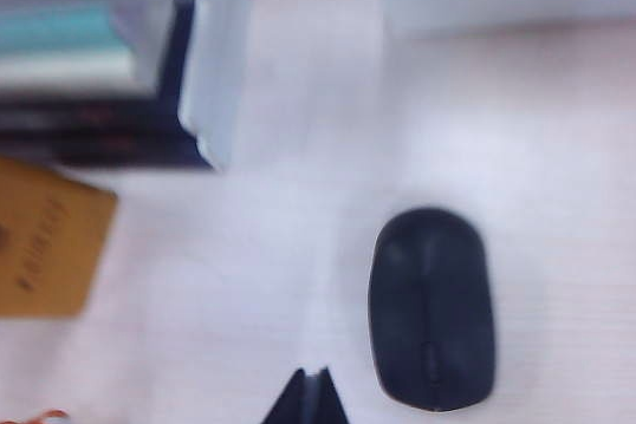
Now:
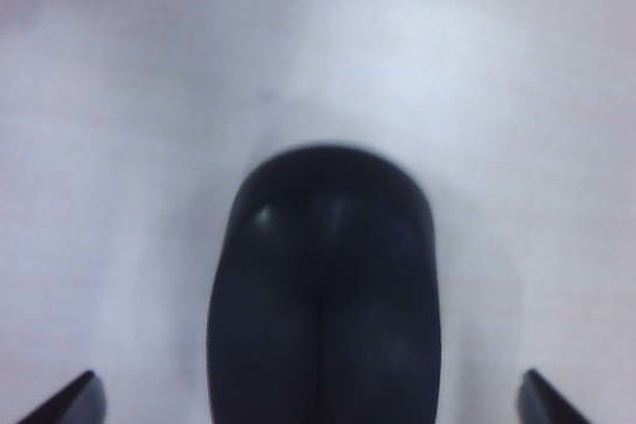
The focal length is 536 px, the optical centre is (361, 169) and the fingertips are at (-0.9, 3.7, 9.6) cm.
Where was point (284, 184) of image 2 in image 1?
[402, 226]
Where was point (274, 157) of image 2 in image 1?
[396, 218]
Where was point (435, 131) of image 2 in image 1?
[483, 195]
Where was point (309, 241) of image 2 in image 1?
[417, 254]
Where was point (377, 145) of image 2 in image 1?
[451, 205]
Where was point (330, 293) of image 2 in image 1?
[430, 281]
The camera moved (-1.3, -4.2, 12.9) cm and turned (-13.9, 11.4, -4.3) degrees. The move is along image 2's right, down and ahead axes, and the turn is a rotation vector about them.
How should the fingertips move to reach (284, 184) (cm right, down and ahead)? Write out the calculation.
Same point in image 1: (402, 226)
Lens distortion: small
With the camera's turn undone = (402, 226) rotated by (13.9, -11.4, 4.3) degrees = (295, 94)
Shift in y = 94 - 184 = -90 px
Pixels from centre = 94 - 169 = -75 px
Depth = (focal length * move down - pixels from centre * move ahead) / shift = (536 * (-4.2) - (-75) * 12.9) / (-90) = (-2251.2 - (-967.5)) / (-90) = -1283.7 / (-90) = 14.3 cm
Right of the camera = (x - centre x) * depth / focal length = (284 - 361) * 14.3 / 536 = -2.1 cm
Down from the camera = (y - centre y) * depth / focal length = (184 - 169) * 14.3 / 536 = 0.4 cm
From the fingertips = (right, down, depth) - fingertips = (-2.1, 0.4, 14.3) - (-0.9, 3.7, 9.6) = (-1.2, -3.3, 4.7) cm
If I closed now, would that point be between the fingertips? no
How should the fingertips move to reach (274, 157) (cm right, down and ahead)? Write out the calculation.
Same point in image 1: (396, 218)
Lens distortion: small
With the camera's turn undone = (396, 218) rotated by (13.9, -11.4, 4.3) degrees = (289, 85)
Shift in y = 85 - 157 = -72 px
Pixels from centre = 85 - 169 = -84 px
Depth = (focal length * move down - pixels from centre * move ahead) / shift = (536 * (-4.2) - (-84) * 12.9) / (-72) = (-2251.2 - (-1083.6)) / (-72) = -1167.6 / (-72) = 16.2 cm
Right of the camera = (x - centre x) * depth / focal length = (274 - 361) * 16.2 / 536 = -2.6 cm
Down from the camera = (y - centre y) * depth / focal length = (157 - 169) * 16.2 / 536 = -0.4 cm
From the fingertips = (right, down, depth) - fingertips = (-2.6, -0.4, 16.2) - (-0.9, 3.7, 9.6) = (-1.7, -4.1, 6.6) cm
If I closed now, would that point be between the fingertips? no
